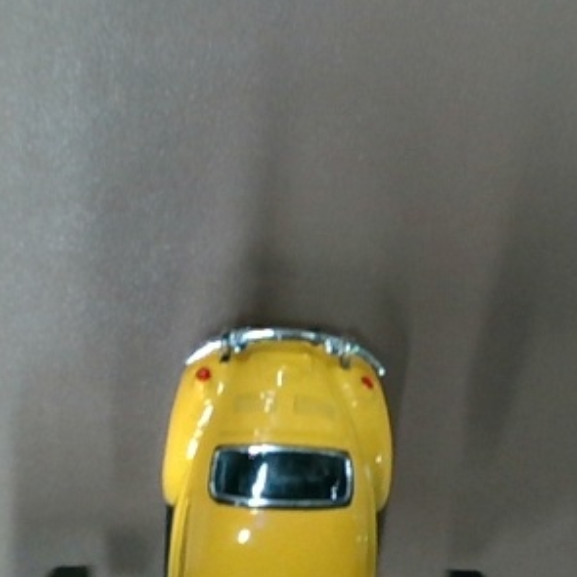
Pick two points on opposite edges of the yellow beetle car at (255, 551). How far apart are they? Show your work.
Actual size ~ 3.8 cm
Edges: (166, 547), (375, 558)
Size in the image = sqrt((375 - 166)**2 + (558 - 547)**2) = 209 px
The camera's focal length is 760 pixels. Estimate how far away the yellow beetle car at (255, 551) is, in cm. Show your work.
Distance from the camera = focal length * actual size / size in the image = 760 * 3.8 / 209 = 13.8 cm
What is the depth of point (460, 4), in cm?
15.5
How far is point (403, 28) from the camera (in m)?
0.155
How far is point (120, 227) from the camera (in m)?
0.157
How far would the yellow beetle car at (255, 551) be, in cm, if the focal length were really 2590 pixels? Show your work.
Distance from the camera = focal length * actual size / size in the image = 2590 * 3.8 / 209 = 47.1 cm
